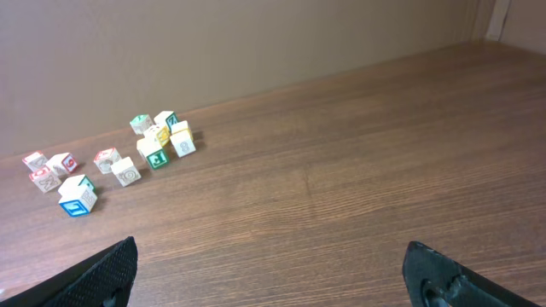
> If I push the blue-edged cube at <77, 201> from its right side, will it move toward the centre or away from the centre of the photo?
[1] away from the centre [2] toward the centre
[1] away from the centre
> If you stood behind the camera looking the way it points, which hand would be on the side of the pale wooden cube at <124, 170>: right or left?
[1] right [2] left
[2] left
